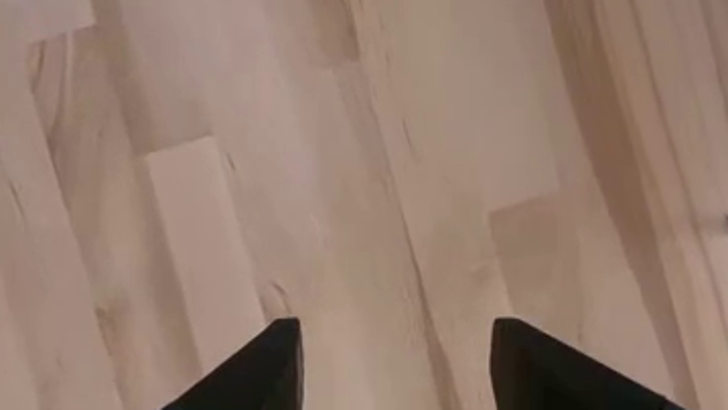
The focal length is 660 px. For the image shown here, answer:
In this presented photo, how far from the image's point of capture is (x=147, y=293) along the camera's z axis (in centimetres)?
36.9

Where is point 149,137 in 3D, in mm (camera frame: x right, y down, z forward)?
(-123, -38, 371)

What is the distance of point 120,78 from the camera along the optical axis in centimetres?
37.1

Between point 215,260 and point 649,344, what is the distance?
0.26 meters

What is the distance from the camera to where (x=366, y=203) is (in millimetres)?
378

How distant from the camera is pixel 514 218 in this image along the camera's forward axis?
383 mm

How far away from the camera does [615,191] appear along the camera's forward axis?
387mm

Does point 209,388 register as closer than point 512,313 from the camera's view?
Yes

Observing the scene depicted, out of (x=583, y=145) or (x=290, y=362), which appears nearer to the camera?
(x=290, y=362)

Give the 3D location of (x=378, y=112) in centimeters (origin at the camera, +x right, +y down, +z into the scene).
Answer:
(0.8, -5.2, 37.9)

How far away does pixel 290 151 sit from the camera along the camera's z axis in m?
0.38

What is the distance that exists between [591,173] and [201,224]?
0.23 metres

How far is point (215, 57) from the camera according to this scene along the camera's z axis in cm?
37.4

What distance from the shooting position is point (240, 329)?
372 mm

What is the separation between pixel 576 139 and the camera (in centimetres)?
38.6

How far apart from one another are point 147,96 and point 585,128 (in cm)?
25.3

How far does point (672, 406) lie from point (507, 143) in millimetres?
319

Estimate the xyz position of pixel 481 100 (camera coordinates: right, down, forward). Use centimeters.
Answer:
(6.7, -6.0, 38.3)

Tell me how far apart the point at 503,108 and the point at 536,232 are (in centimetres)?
7.4

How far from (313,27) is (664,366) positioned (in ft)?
0.93
